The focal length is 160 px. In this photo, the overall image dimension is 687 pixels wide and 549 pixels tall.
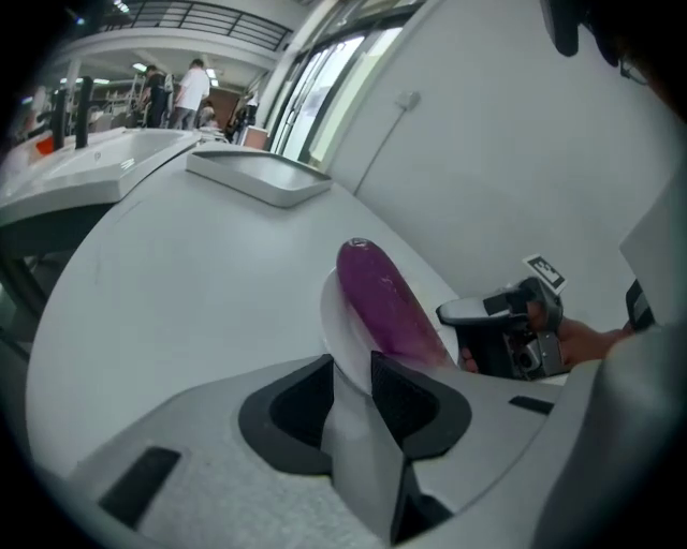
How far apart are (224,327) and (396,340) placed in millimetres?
128

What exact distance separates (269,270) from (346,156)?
0.843m

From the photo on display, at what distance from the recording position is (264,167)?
14.46 inches

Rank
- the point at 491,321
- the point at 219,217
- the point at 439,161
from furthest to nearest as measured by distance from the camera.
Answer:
the point at 439,161
the point at 219,217
the point at 491,321

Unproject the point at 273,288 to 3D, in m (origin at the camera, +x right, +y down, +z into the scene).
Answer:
(-0.070, 0.014, 0.147)

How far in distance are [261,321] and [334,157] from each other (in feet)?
3.156

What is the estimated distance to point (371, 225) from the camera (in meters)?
0.423

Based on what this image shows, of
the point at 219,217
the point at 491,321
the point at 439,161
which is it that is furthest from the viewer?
the point at 439,161

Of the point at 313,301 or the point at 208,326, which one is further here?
the point at 313,301

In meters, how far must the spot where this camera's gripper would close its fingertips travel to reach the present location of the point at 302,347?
0.044

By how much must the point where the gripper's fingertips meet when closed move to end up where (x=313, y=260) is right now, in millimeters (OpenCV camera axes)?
(-50, -72, 97)

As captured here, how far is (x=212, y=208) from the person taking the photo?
0.181 meters

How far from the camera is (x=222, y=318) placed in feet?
0.344

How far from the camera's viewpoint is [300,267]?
0.185 m

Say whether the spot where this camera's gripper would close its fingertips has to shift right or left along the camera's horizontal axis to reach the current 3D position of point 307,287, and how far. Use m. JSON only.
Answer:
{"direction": "left", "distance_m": 0.049}

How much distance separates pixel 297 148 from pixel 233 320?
2258 mm

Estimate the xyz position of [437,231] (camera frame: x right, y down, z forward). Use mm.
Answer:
(325, -155, 528)

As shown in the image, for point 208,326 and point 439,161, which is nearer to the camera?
point 208,326

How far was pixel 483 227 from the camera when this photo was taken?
0.424 meters

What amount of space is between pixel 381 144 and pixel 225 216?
2.374 ft

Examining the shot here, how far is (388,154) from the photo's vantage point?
0.593m

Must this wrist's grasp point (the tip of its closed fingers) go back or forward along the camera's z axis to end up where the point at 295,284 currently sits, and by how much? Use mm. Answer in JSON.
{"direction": "forward", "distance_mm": 55}

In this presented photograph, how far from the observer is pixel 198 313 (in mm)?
96

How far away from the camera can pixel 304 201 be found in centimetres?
33.6

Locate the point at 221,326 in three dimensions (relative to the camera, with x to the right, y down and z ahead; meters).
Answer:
(-0.093, 0.039, 0.101)

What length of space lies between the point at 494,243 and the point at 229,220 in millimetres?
667

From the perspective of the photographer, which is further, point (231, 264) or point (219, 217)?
point (219, 217)
